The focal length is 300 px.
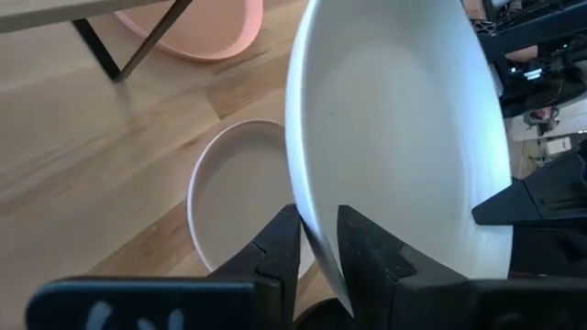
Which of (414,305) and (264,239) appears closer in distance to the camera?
(414,305)

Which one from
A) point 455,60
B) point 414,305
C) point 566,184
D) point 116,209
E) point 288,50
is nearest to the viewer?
point 414,305

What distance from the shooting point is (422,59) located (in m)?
0.199

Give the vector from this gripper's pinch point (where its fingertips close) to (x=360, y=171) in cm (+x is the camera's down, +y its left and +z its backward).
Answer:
(-1.7, -2.3, -4.0)

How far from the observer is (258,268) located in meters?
0.061

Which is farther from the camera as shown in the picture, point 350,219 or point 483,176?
point 483,176

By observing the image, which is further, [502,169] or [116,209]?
[116,209]

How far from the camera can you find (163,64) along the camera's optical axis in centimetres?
28.1

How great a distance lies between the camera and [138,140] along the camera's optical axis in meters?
0.257

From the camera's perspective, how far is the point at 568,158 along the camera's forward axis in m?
0.187

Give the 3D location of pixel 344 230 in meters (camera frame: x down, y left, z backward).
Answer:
(0.019, -0.015, -0.089)

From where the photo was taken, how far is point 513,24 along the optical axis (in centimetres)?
42.9

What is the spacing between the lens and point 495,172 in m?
0.210

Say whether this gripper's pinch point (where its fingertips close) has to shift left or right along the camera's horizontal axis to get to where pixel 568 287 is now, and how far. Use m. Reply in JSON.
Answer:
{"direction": "right", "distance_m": 0.023}

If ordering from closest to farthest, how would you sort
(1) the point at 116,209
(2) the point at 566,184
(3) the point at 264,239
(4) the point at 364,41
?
(3) the point at 264,239 < (4) the point at 364,41 < (2) the point at 566,184 < (1) the point at 116,209

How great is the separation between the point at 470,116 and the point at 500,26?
338 mm

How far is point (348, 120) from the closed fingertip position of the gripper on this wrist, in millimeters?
61

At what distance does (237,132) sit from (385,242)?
26.6 centimetres

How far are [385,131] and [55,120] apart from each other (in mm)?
236

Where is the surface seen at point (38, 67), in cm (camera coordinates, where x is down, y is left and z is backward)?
(-7.3, 18.8, -21.5)

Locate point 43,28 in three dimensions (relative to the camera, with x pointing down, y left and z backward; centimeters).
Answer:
(-10.4, 18.9, -22.0)

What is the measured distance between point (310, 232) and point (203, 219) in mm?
214

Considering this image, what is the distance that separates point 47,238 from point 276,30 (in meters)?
0.332

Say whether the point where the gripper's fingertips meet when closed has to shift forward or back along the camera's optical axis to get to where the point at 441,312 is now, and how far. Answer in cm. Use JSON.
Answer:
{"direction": "back", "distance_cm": 6.6}

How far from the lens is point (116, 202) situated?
23.9cm

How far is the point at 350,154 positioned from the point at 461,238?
0.350 feet

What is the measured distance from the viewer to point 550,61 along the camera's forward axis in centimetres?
121.7
